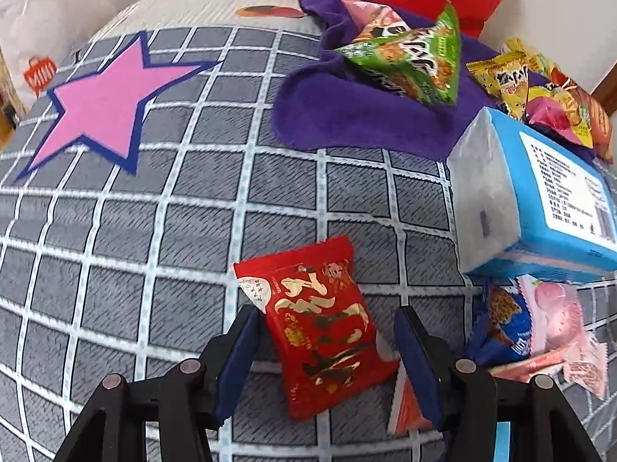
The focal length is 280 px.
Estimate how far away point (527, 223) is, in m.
0.108
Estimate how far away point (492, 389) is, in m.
0.061
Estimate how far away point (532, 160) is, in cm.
12.3
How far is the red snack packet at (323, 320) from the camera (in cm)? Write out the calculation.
Actual span ~ 4.1 cm
Edges: (273, 341), (365, 304)
Apparent span = sqrt((365 - 273)**2 + (341 - 304)**2) = 99 px
Depth = focal length * actual span / apparent span = 280 * 4.1 / 99 = 11.6 cm
